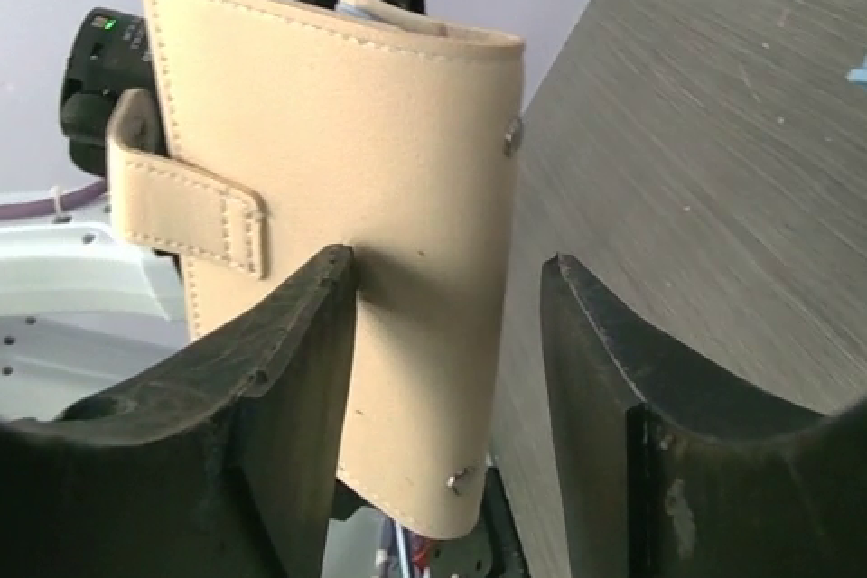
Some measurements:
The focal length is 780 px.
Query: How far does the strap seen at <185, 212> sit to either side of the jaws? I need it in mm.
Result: Something like 55 millimetres left.
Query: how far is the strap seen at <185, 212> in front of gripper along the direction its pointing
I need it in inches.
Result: I'd say 0.6 inches.
